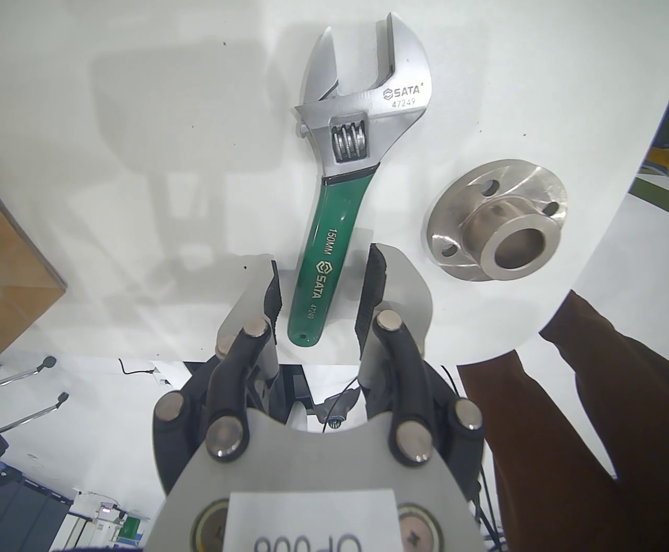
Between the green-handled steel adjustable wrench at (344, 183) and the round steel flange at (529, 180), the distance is 7 centimeters.
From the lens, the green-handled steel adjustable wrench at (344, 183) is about 10 centimeters away.
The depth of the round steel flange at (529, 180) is 9 centimeters.
